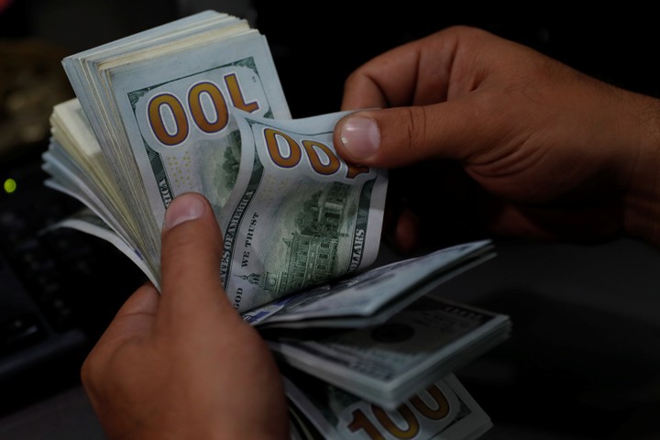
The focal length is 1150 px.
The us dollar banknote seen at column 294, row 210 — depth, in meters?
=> 0.453 meters
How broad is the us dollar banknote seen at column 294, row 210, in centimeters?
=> 6.0 centimeters
